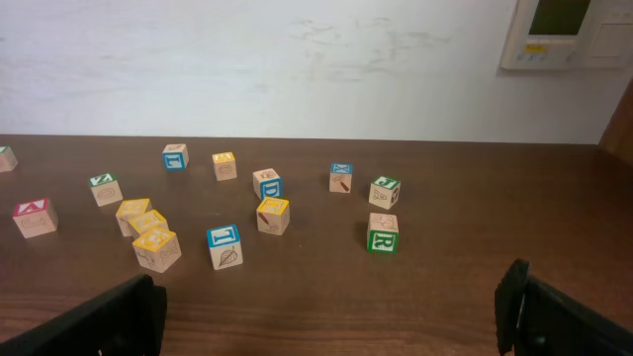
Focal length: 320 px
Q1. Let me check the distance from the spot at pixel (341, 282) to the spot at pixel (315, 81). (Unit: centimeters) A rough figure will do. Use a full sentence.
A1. The real-world distance between the spot at pixel (341, 282) and the spot at pixel (315, 81) is approximately 38 centimeters.

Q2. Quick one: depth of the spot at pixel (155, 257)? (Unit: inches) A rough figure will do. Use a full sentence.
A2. From the viewpoint of this photo, the spot at pixel (155, 257) is 12 inches away.

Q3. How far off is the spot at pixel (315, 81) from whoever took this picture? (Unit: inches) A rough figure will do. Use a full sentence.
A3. From the viewpoint of this photo, the spot at pixel (315, 81) is 23 inches away.

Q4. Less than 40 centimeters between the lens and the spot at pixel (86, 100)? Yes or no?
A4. No.

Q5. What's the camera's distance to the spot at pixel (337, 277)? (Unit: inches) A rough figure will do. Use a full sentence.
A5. The distance from the camera to the spot at pixel (337, 277) is 13 inches.

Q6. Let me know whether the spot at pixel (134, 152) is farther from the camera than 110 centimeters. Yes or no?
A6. No.

